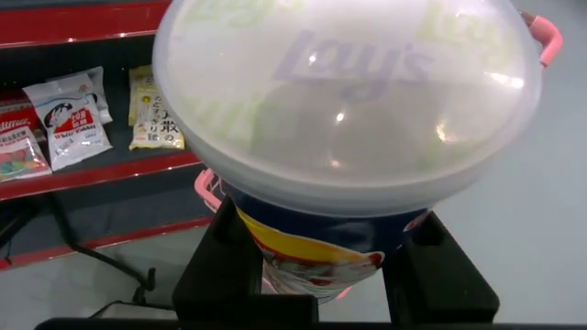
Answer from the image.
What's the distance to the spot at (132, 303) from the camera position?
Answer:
0.997m
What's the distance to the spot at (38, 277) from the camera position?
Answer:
1.064m
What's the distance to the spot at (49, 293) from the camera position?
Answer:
1.053m
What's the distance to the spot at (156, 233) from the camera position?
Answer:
1.113m
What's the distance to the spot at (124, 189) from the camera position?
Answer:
1.125m
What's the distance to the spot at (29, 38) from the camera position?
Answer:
0.391m
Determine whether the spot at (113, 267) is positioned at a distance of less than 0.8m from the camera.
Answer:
No
